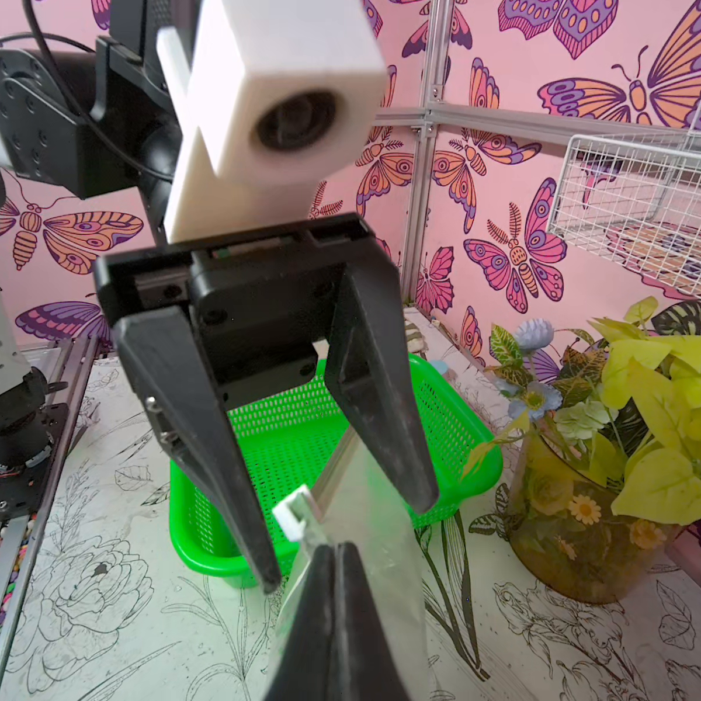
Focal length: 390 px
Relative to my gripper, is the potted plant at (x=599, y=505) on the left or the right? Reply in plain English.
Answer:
Right for the potted plant at (x=599, y=505).
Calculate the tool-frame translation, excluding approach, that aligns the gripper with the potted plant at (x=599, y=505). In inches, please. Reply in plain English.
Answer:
It's 9.5 inches to the right and 7.8 inches down in the gripper's frame.
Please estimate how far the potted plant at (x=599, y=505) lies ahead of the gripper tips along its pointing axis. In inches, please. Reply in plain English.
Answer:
That'd be 8.0 inches.
